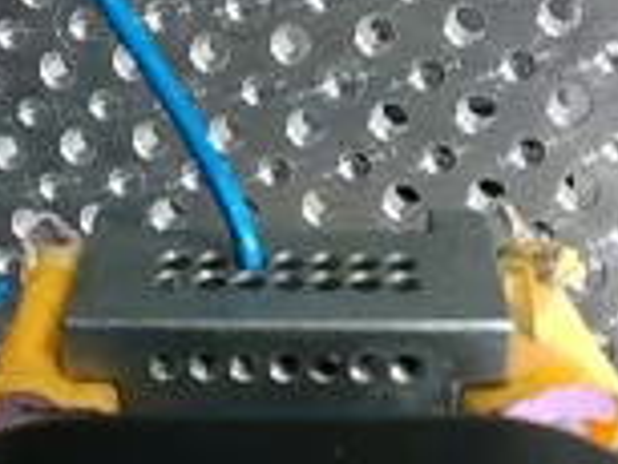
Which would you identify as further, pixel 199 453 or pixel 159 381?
pixel 159 381

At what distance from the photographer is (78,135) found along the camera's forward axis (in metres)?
0.327

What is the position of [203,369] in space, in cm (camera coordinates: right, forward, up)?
(-1.0, 11.6, -1.3)

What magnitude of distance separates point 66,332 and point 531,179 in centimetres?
19.8

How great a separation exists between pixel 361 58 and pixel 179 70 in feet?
0.156

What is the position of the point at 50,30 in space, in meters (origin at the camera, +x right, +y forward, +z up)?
(-0.067, 0.314, 0.052)

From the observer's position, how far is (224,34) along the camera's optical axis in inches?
11.90

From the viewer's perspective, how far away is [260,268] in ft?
0.393

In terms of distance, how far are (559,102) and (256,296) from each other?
0.614 feet

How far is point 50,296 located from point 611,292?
206 mm

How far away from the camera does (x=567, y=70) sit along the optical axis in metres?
0.284

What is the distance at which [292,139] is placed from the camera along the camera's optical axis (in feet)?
1.013

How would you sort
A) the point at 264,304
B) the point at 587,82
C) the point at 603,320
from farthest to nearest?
the point at 603,320, the point at 587,82, the point at 264,304

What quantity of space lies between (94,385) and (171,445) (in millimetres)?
32

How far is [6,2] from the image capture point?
314 mm

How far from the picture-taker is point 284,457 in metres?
0.087

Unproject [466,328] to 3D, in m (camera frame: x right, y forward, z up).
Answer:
(0.015, 0.113, -0.009)

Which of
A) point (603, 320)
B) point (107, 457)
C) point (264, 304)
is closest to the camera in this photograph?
point (107, 457)

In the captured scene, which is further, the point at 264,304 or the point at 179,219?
the point at 179,219

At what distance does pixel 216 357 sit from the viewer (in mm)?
115

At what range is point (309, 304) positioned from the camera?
0.115m

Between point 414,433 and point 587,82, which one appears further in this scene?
point 587,82

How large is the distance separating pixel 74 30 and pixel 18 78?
2.2 cm
